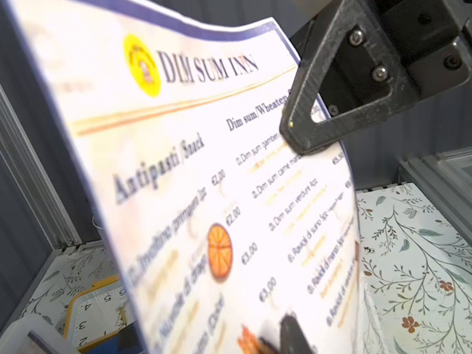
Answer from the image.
Q: how far are the fingertips from the DIM SUM INN menu near (229, 217)?
approx. 0.031 meters
